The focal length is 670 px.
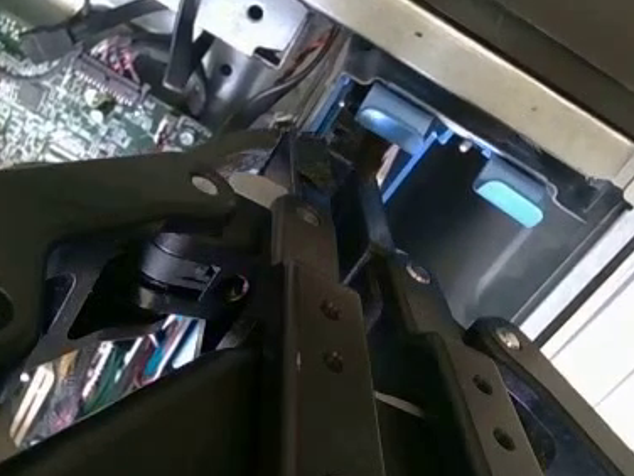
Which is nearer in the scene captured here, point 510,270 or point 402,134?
point 402,134

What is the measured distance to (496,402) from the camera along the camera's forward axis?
90 millimetres

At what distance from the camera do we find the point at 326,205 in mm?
130

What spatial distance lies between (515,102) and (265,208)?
5.5 cm

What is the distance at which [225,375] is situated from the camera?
3.25 inches

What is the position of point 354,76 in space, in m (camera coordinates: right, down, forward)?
(0.008, -0.036, 0.149)

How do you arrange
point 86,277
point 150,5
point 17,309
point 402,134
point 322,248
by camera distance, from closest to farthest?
point 17,309 < point 86,277 < point 322,248 < point 402,134 < point 150,5

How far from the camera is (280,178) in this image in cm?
13.3

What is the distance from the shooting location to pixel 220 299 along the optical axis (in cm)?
11.0

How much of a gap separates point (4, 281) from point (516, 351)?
0.263 ft

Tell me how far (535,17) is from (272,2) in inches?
3.70

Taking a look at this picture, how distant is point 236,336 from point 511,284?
4.35 inches

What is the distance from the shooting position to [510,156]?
153 mm

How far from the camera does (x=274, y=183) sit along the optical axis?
0.428 ft

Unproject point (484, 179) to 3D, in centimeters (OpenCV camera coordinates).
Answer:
(3.8, -1.3, 15.2)

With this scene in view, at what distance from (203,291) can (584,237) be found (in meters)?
0.094

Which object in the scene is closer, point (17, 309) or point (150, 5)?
point (17, 309)

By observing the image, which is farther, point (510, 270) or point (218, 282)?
point (510, 270)

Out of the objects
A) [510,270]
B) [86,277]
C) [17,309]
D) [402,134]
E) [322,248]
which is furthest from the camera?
[510,270]

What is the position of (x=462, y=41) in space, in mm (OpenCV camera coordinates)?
(28, -38, 129)

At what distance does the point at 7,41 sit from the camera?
0.289 metres

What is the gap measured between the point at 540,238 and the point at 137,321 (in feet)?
0.390

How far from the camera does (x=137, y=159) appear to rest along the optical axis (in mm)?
106
